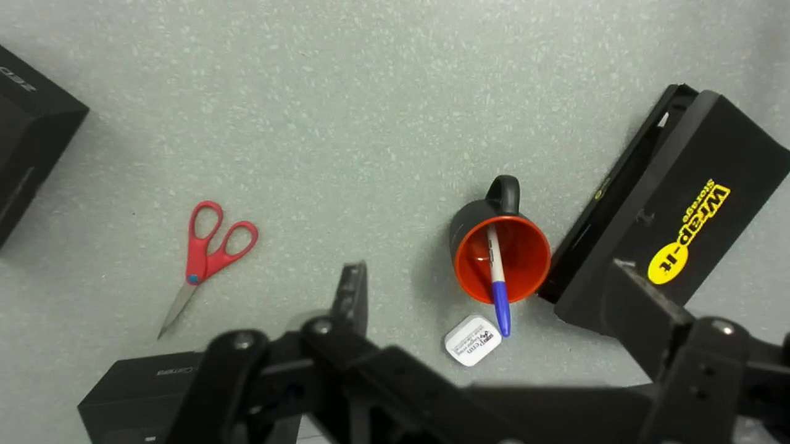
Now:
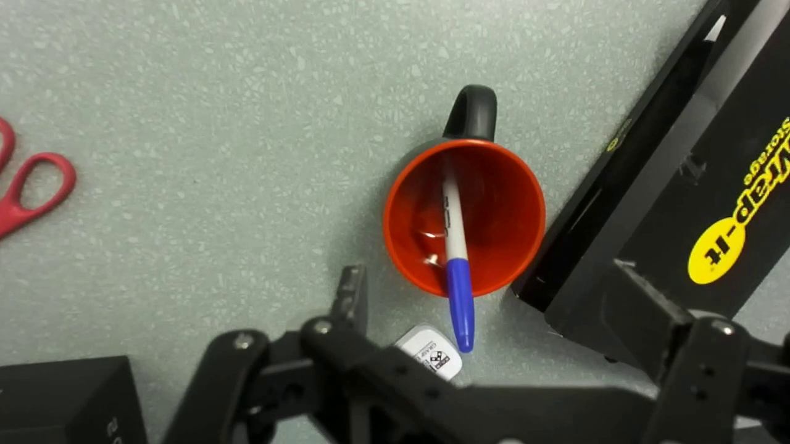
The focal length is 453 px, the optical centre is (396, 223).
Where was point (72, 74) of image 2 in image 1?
[256, 174]
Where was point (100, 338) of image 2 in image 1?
[271, 329]
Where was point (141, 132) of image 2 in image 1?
[296, 205]
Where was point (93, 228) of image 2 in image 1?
[267, 263]
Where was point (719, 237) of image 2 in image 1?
[669, 254]
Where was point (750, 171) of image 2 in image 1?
[687, 214]
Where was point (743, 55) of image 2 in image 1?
[674, 148]
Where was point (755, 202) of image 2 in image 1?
[693, 231]
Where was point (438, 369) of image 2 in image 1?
[485, 342]
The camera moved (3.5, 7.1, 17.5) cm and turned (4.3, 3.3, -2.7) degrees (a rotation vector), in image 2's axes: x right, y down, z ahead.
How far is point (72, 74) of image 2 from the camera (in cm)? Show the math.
Same point in image 1: (256, 174)
Lens distortion: small
Corrected for the turn = (256, 174) rotated by (-4.3, -3.3, 2.7) degrees = (230, 200)
Shift in x = 230 - 72 = 158 px
Pixels from centre = 230 - 396 = -166 px
Depth = (focal length * move right - pixels from centre * move ahead) / shift = (453 * 3.5 - (-166) * 17.5) / 158 = (1585.5 - (-2905)) / 158 = 4490.5 / 158 = 28.4 cm
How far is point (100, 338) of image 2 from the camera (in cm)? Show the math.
Same point in image 1: (271, 329)
Lens distortion: small
Corrected for the turn = (271, 329) rotated by (-4.3, -3.3, 2.7) degrees = (234, 361)
Shift in x = 234 - 100 = 134 px
Pixels from centre = 234 - 396 = -162 px
Depth = (focal length * move right - pixels from centre * move ahead) / shift = (453 * 3.5 - (-162) * 17.5) / 134 = (1585.5 - (-2835)) / 134 = 4420.5 / 134 = 33.0 cm
